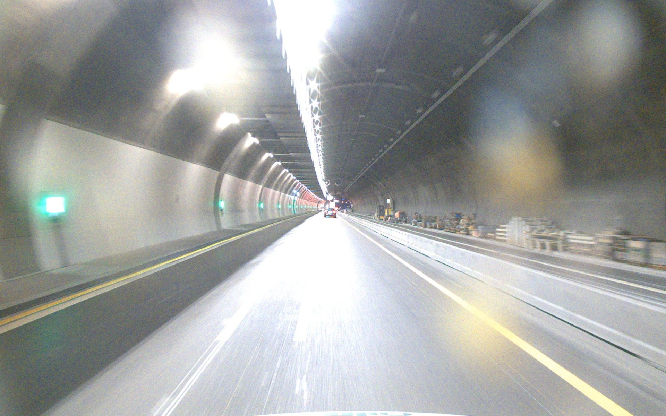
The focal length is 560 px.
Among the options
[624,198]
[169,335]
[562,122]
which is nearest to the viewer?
[169,335]

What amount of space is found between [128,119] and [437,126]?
82.5ft

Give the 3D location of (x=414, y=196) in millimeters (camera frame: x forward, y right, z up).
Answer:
(68273, 9236, 924)

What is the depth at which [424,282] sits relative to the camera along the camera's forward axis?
11.6 metres

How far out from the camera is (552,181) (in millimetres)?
26729

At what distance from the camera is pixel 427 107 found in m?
33.8

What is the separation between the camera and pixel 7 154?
402 inches

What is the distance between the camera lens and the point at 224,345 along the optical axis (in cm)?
650

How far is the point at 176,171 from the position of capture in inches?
852

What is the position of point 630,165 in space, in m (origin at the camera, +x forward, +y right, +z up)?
(19.66, 10.26, 1.30)

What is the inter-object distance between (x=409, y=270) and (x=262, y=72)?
7.06 meters

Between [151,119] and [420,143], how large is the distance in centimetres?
3108

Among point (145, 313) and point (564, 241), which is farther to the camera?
point (564, 241)

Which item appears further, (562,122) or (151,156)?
(562,122)

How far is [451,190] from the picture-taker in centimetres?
4768

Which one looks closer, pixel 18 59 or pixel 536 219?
pixel 18 59

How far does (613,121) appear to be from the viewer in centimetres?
1928

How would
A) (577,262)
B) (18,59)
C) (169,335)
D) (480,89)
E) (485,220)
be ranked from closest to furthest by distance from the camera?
(169,335) → (18,59) → (577,262) → (480,89) → (485,220)

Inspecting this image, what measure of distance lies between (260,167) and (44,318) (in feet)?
116

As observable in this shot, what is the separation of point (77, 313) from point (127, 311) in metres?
0.64

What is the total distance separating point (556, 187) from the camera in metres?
26.4

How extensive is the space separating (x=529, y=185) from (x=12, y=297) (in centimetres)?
2610

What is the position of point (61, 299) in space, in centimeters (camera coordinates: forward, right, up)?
(897, -443, -145)
